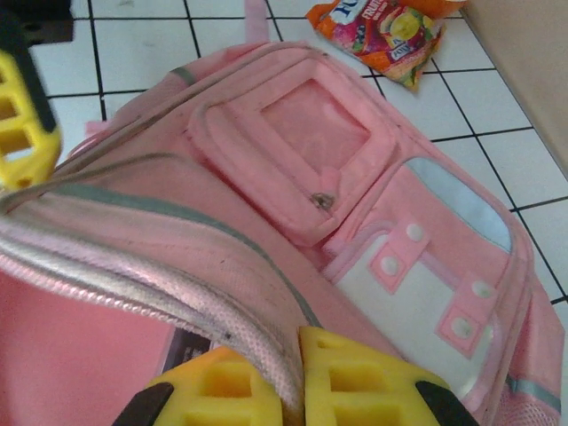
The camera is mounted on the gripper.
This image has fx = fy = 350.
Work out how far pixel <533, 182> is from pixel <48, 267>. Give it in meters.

Roughly 0.482 meters

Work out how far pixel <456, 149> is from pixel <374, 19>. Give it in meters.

Roughly 0.183 meters

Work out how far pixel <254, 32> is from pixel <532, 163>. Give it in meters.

Roughly 0.367 meters

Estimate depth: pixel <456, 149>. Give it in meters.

Roughly 0.399 meters

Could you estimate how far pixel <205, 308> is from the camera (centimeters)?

Roughly 6.2 centimeters

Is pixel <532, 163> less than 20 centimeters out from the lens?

No

